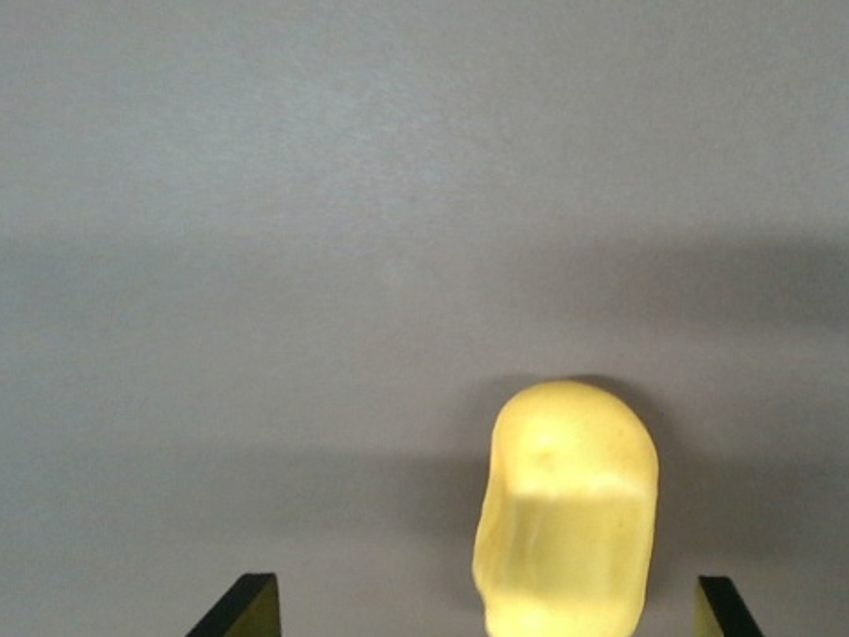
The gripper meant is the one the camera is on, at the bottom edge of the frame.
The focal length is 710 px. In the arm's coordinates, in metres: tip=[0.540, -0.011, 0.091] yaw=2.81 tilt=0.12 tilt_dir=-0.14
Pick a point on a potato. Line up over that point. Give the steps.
Potato: at (566, 521)
Going straight down, the gripper lands at: (520, 535)
Error right in the image ≈ 0.014 m
Error up in the image ≈ 0.005 m
Image right, in the arm's axes = (cos(yaw), sin(yaw)) = (cos(2.81), sin(2.81)) = (-0.946, 0.326)
Image up, in the arm's axes = (-sin(yaw), cos(yaw)) = (-0.326, -0.946)
Move = error right × image right + error up × image up = 0.014 × (-0.946, 0.326) + 0.005 × (-0.326, -0.946) = (-0.015, 0.000) m
Goal = tip + move = (0.540, -0.011) + (-0.015, 0.000) = (0.525, -0.011) m
Length of the move = √((-0.015)² + 0.000²) = 0.015 m
Lined up to begin with (within 0.02 m)? 0.015 < 0.02, so yes
